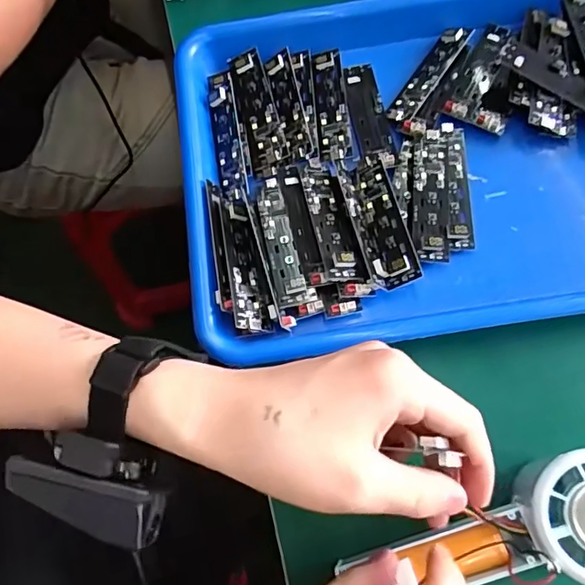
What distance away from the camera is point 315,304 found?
1.042 feet

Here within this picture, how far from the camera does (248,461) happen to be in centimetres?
21.6

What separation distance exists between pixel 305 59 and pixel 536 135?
6.80 inches

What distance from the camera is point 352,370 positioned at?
221mm

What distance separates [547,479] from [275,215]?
0.21 metres

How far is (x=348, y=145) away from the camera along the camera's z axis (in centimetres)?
36.1

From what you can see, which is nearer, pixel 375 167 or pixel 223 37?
pixel 375 167

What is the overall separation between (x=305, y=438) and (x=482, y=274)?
0.590 feet

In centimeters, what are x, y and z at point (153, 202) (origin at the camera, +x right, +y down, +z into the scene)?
(-17.7, -11.5, 66.3)

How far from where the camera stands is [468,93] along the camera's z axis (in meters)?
0.37

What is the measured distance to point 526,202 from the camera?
345mm

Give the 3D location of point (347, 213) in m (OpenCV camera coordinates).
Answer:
(0.035, -0.050, 0.328)

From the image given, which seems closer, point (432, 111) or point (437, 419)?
point (437, 419)

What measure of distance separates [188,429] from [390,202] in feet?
0.63

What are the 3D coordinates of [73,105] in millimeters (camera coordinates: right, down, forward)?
(-237, -202, 562)

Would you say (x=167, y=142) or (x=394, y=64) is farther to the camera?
(x=167, y=142)

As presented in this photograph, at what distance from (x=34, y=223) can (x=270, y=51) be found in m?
0.58

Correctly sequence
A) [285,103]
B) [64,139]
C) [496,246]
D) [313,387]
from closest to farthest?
[313,387]
[496,246]
[285,103]
[64,139]

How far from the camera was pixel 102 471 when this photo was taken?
22.7 cm

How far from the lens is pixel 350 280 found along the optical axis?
12.26 inches

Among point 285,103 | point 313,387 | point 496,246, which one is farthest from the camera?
point 285,103

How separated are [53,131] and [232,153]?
1.033ft

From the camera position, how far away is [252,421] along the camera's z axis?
217 mm
